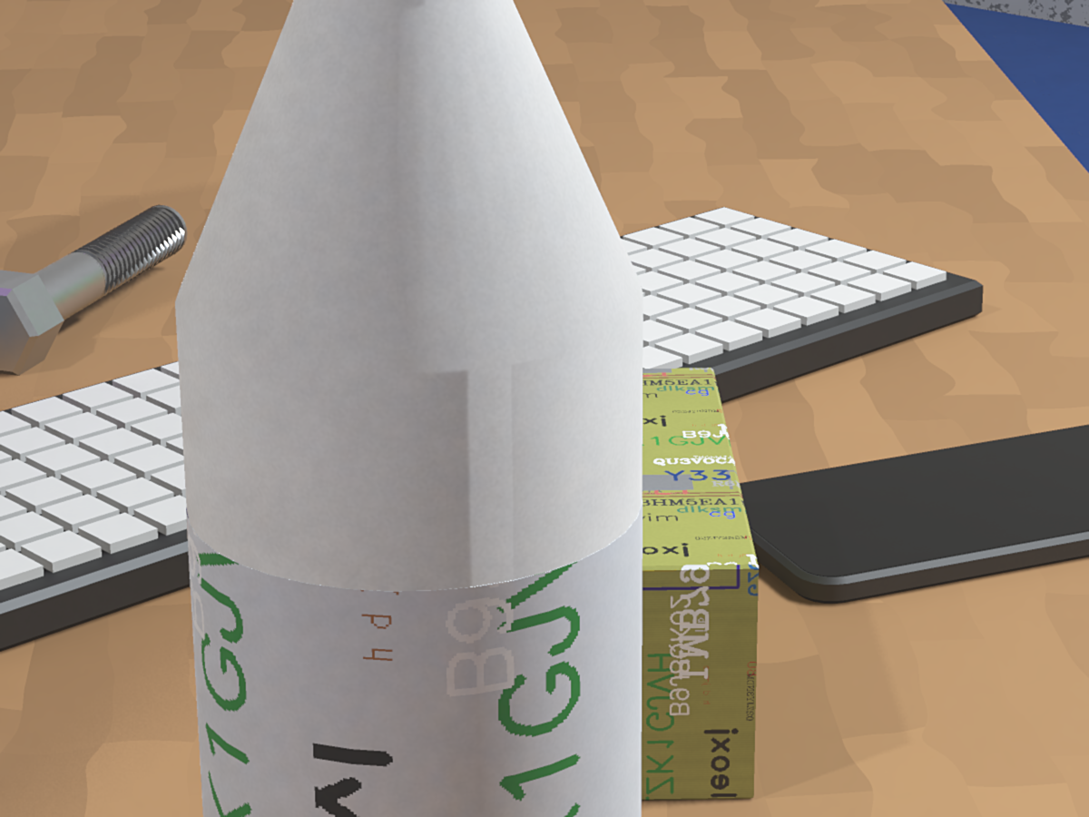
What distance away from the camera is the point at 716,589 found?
2.196 feet

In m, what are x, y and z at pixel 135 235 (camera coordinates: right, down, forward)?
(-0.150, -0.064, 1.047)

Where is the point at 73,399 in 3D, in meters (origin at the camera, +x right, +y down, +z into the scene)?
(-0.149, -0.003, 0.904)

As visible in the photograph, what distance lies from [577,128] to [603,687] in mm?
826

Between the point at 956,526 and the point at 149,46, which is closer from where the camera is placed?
the point at 956,526

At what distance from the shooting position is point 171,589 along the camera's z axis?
31.60 inches

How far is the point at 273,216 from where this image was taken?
0.44m

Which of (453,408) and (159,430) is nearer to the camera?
(453,408)

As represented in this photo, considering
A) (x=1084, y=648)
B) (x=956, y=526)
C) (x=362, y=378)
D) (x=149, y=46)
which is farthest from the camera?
(x=149, y=46)

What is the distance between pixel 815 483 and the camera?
85.7cm

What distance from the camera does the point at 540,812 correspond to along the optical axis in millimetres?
462

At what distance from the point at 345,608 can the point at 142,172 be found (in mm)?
790

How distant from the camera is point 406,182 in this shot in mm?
430

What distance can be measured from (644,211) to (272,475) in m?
0.72

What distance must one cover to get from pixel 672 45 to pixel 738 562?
30.74 inches

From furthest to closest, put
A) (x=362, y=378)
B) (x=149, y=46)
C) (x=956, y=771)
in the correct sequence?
(x=149, y=46)
(x=956, y=771)
(x=362, y=378)

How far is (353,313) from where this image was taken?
1.411ft

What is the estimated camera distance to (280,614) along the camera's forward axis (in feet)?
1.47

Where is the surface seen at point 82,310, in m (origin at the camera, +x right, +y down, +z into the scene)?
(-0.169, -0.036, 1.040)

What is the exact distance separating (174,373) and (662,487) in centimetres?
26.3

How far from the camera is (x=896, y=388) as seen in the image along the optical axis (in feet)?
3.14

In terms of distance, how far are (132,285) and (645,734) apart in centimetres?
44.2

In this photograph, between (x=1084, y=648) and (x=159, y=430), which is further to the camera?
(x=159, y=430)
